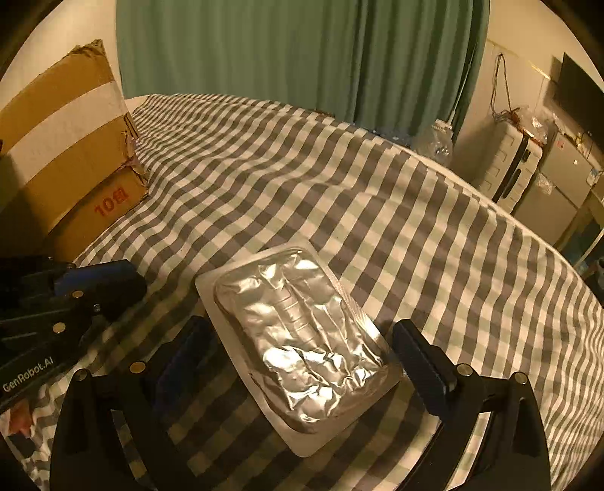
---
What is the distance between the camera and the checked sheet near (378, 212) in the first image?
14.6 centimetres
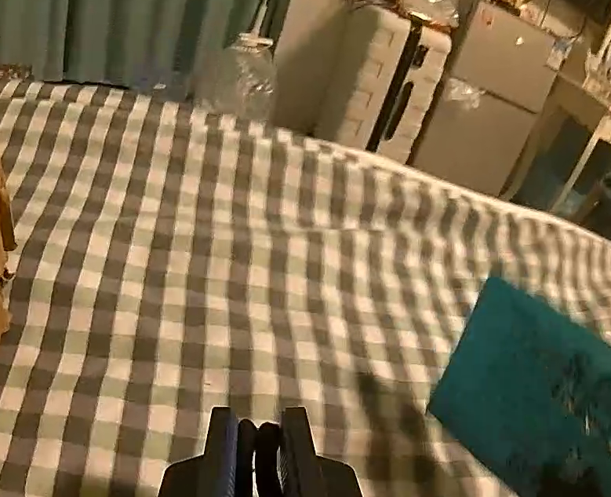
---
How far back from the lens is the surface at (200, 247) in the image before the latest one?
12.9 centimetres
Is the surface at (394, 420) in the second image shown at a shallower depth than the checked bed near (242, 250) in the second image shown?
yes
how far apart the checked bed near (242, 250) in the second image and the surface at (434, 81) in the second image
137.2 centimetres
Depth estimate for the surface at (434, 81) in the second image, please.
141.5 centimetres
